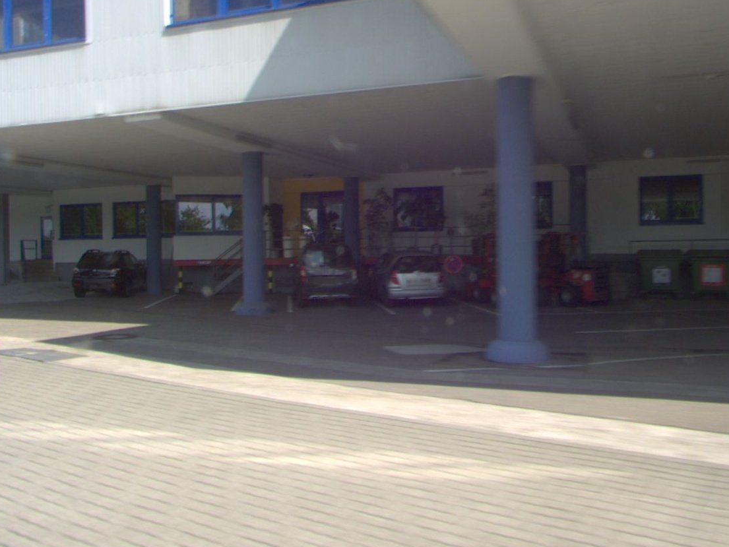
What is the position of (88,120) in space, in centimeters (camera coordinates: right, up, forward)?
(-592, 317, 1425)

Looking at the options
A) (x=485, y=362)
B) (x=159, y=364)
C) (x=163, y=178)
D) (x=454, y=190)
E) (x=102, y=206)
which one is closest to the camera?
(x=159, y=364)

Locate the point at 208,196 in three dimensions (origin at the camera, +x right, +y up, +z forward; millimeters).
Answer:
(-6035, 2867, 25576)

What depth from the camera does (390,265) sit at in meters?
18.4

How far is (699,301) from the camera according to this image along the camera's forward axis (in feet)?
60.7

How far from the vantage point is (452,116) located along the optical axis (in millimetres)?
13928

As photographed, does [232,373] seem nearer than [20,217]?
Yes

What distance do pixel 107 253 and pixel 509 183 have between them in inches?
727

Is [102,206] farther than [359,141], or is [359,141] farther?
[102,206]

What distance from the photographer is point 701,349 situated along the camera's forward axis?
1075cm

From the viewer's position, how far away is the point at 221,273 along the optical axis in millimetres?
26689

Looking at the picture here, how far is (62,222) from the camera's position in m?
30.1

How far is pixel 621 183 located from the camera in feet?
70.3

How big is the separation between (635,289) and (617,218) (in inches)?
109

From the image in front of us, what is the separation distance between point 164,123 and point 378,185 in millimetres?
12071

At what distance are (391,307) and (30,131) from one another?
32.6 ft

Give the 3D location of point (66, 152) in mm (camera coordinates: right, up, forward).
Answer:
(-8521, 3352, 19127)

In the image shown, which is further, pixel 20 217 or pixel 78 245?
pixel 20 217

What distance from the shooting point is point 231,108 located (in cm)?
1334

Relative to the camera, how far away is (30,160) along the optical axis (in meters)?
20.2

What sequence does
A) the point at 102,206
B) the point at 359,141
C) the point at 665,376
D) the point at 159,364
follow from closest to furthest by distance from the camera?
the point at 665,376 → the point at 159,364 → the point at 359,141 → the point at 102,206

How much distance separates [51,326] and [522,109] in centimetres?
1151

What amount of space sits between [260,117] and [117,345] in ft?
18.1
